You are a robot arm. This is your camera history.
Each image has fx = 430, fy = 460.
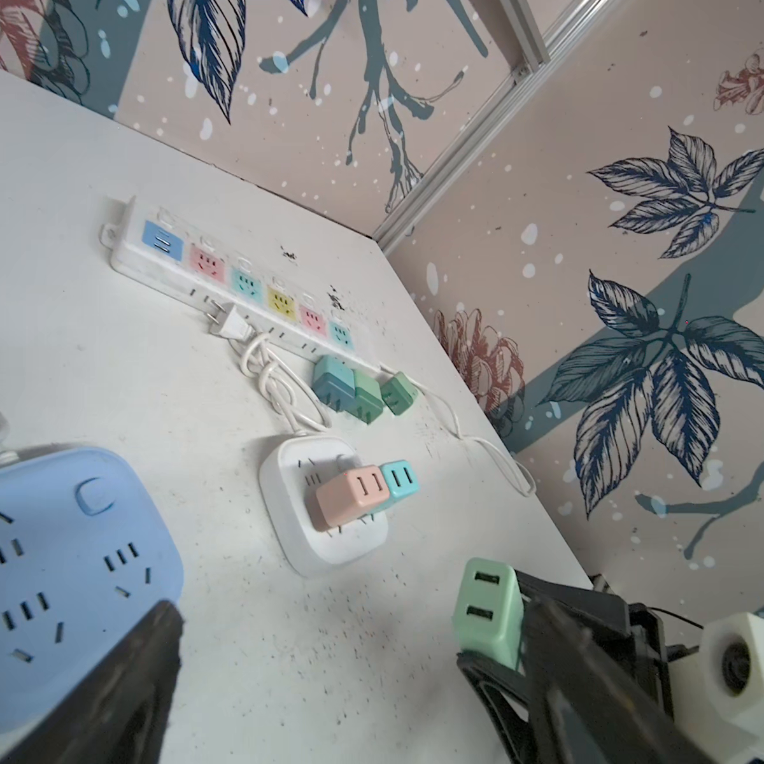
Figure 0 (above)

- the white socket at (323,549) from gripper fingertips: 0.220 m
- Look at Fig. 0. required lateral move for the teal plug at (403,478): right
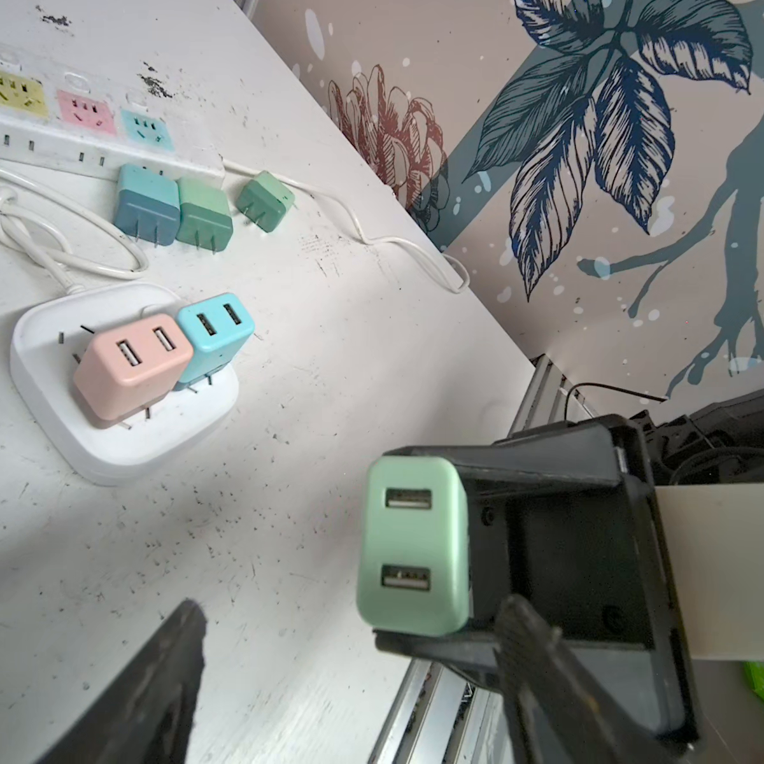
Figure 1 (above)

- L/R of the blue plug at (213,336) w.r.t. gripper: left
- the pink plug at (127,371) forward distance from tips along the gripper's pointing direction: 0.103 m
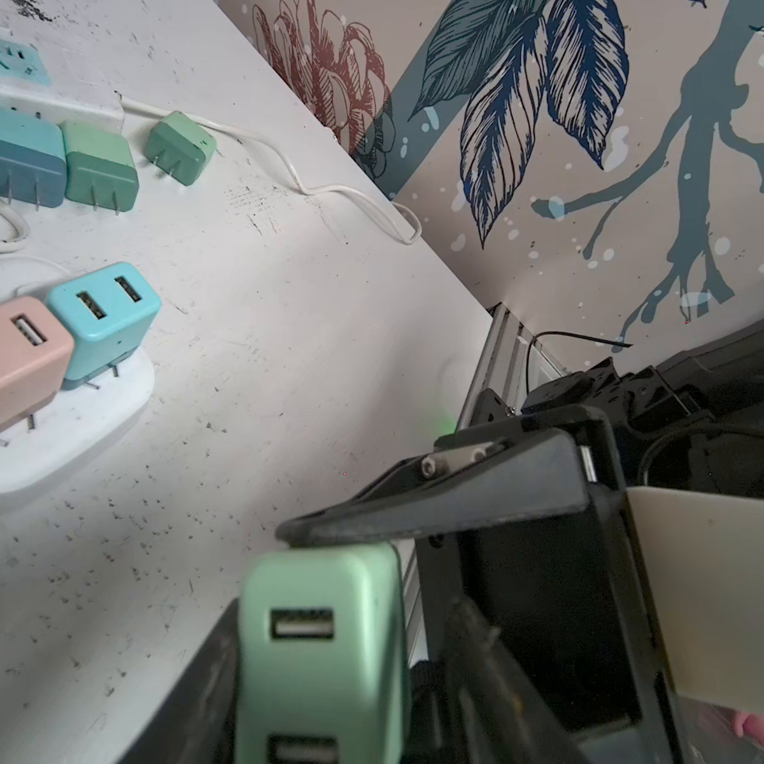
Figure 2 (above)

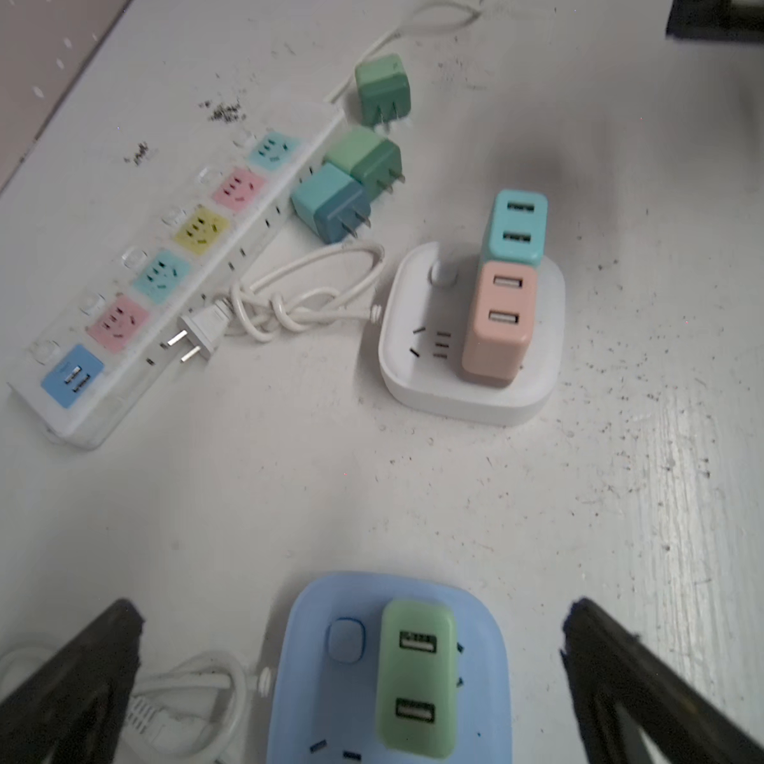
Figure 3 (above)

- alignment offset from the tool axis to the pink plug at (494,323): 0.065 m right and 0.022 m up
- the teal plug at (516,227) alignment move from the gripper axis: 0.082 m right and 0.053 m up
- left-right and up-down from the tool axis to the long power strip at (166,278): 0.124 m left and 0.008 m up
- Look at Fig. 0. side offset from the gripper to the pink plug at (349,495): 0.003 m right
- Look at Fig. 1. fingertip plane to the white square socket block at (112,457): 0.107 m
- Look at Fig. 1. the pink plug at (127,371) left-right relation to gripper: left
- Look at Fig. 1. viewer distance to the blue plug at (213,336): 0.217 m
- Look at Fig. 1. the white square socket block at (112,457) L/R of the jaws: left
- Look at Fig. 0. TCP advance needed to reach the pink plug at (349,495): 0.161 m
